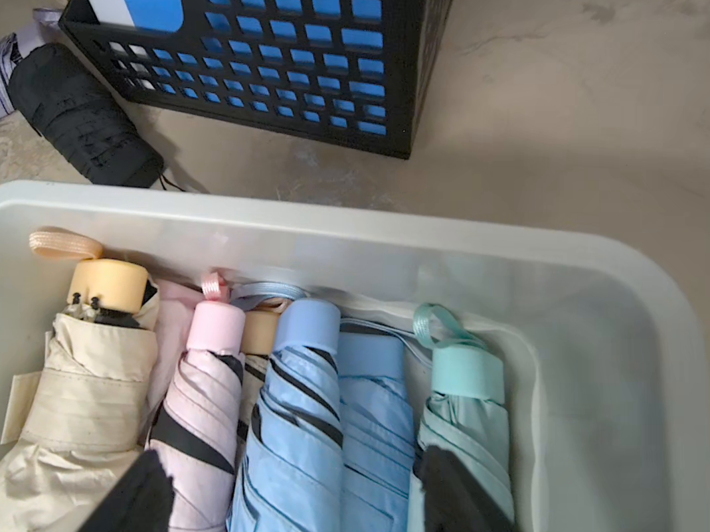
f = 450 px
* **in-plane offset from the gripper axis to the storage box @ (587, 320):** right by 11.5 centimeters and down by 2.3 centimeters
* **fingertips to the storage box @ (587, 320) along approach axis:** 8.1 centimeters
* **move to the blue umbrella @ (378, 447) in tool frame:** right by 4.4 centimeters, down by 12.1 centimeters and forward by 10.4 centimeters
